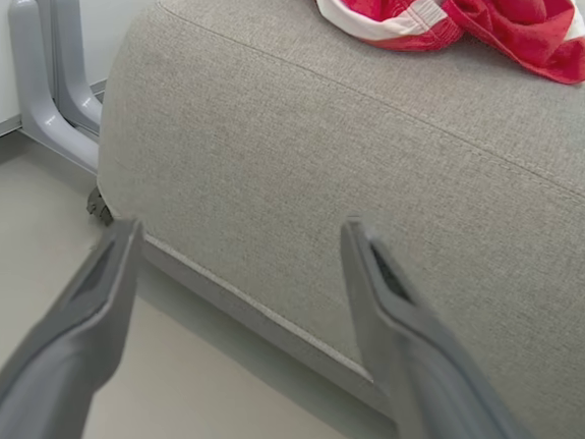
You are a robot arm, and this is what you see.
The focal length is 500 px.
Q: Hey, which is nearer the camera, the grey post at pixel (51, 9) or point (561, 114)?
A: point (561, 114)
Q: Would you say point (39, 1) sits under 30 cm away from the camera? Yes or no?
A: no
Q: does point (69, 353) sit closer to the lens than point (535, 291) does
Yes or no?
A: yes
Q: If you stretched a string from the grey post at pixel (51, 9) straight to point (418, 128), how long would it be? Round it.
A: Around 55 cm, point to point.
